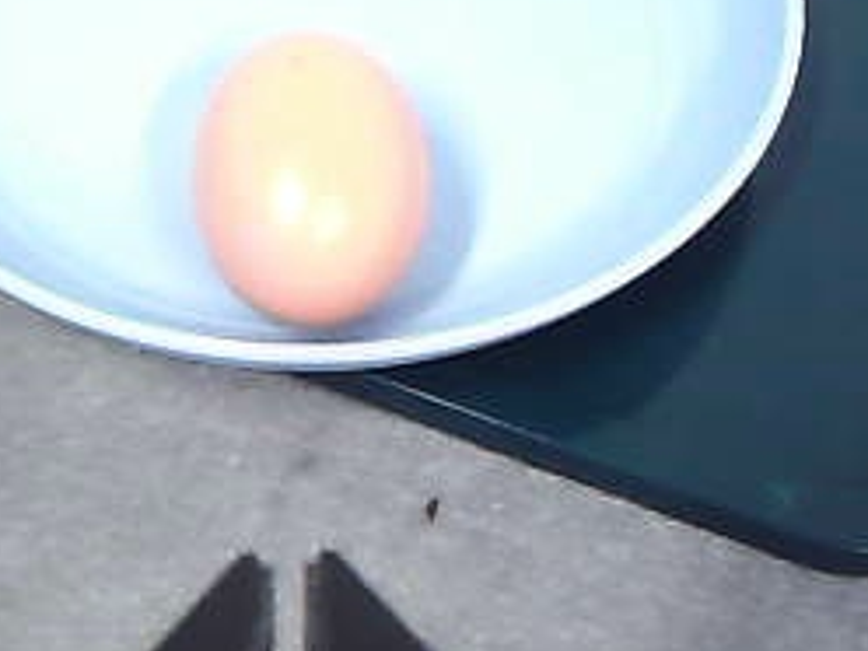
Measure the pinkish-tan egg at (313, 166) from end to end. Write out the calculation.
Physical size ≈ 5.3 cm
Edges: (313, 36), (313, 327)
Apparent size = 327 - 36 = 291 px
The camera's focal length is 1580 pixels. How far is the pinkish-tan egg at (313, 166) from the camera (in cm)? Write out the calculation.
Distance from the camera = focal length * physical size / apparent size = 1580 * 5.3 / 291 = 28.8 cm
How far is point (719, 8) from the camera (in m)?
0.33
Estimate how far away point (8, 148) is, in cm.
32.0
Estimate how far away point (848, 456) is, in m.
0.28
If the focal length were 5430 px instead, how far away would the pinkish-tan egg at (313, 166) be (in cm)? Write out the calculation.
Distance from the camera = focal length * physical size / apparent size = 5430 * 5.3 / 291 = 98.9 cm
